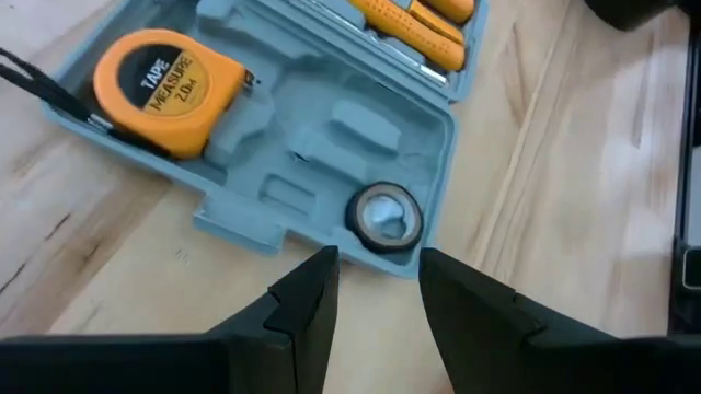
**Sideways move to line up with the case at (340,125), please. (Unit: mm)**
Roughly 19 mm to the left for the case at (340,125).

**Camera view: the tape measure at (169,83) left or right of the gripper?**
Left, as far as I can tell.

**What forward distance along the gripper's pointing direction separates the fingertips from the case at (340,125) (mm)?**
128 mm.

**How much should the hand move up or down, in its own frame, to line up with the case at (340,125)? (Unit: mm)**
The up/down offset of the case at (340,125) from the tool axis, in gripper coordinates, is 24 mm up.

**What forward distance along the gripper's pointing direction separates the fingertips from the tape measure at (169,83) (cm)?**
8.5 cm from the fingertips.

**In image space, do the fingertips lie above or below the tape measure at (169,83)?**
The fingertips appear below the tape measure at (169,83) in the image.

